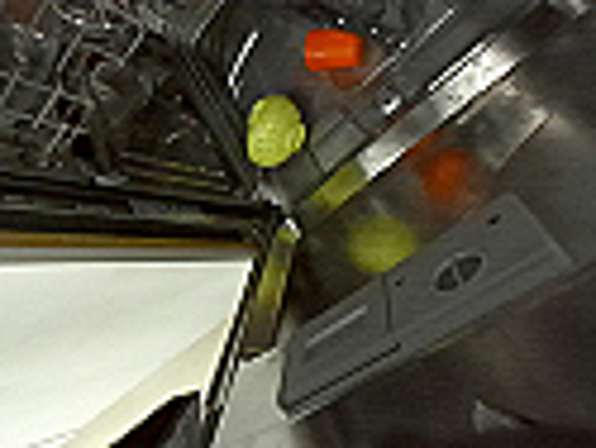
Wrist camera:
The depth of the yellow-green bowl at (274,131) is 70.5 centimetres.
The spot at pixel (178,417) is at a depth of 9.7 centimetres.
From where the picture was taken, the orange-red bowl at (331,50) is about 70.1 centimetres away.
Between the spot at pixel (507,73) and the spot at pixel (359,102), the one closer to the camera is the spot at pixel (507,73).
From the viewpoint of this photo, the spot at pixel (169,35) is 72.9 centimetres away.
The distance between the lens and the spot at pixel (30,216) is 42.1 centimetres.
